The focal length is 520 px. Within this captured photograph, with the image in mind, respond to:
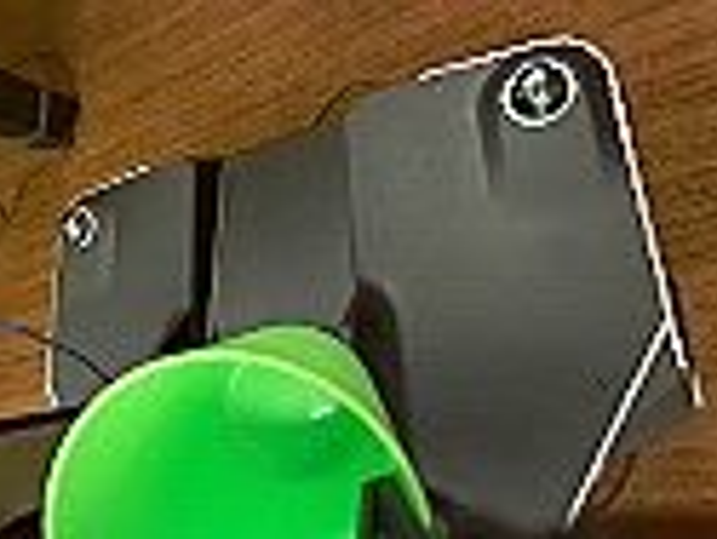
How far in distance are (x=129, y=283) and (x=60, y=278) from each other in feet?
0.421

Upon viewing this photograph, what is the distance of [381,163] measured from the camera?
0.481m

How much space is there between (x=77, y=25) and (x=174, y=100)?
0.319 meters

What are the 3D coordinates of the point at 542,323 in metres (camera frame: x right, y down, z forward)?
(0.137, 0.041, 0.399)

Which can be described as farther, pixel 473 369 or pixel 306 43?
pixel 306 43

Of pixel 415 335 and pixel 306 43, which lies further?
pixel 306 43

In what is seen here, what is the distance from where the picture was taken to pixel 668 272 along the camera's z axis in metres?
0.445

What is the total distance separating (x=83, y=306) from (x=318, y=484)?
54.8cm

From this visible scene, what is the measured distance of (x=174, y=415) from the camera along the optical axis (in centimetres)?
14.9

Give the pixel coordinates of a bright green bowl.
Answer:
[220,444]

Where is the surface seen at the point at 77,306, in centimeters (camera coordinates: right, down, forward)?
(-34.8, 4.6, 62.1)

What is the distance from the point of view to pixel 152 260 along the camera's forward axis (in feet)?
1.905

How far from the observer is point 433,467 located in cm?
40.4

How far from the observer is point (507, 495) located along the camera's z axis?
0.380 metres

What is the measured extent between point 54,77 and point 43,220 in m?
0.263

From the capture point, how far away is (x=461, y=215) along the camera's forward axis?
441 millimetres

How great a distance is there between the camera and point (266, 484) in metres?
0.174

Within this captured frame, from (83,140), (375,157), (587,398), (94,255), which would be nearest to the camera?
(587,398)
